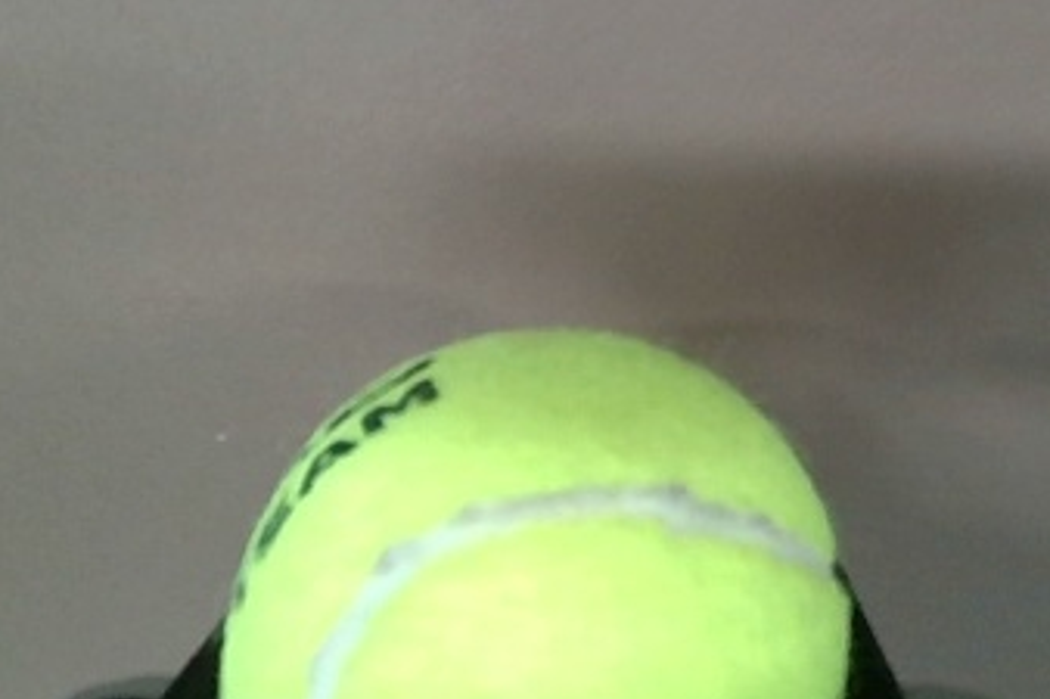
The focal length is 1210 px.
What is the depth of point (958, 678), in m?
0.27
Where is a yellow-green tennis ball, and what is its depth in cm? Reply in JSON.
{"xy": [535, 638], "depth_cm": 10.4}
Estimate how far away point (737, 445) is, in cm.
12.5
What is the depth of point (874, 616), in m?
0.27
